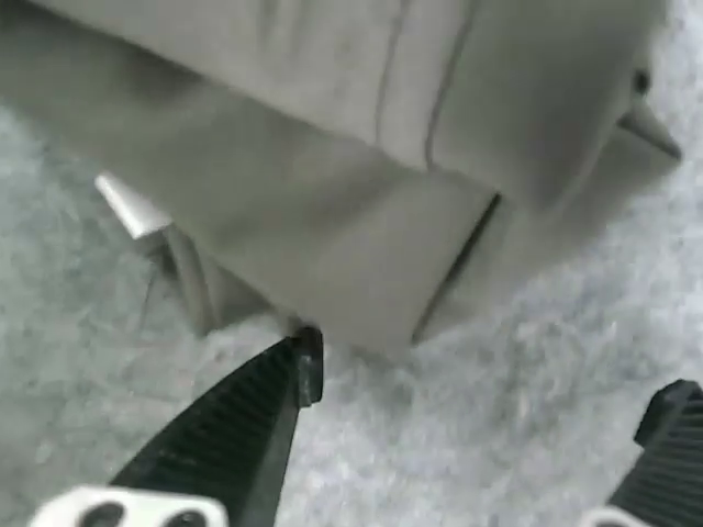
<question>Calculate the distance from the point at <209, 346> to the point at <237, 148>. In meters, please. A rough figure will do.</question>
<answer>0.06 meters.</answer>
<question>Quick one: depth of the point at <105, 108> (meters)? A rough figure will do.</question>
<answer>0.13 meters.</answer>
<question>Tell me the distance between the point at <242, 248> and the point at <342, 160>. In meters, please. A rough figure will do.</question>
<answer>0.04 meters.</answer>
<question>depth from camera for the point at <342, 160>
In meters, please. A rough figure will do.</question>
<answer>0.13 meters.</answer>
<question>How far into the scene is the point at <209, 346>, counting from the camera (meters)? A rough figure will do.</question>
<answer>0.15 meters.</answer>
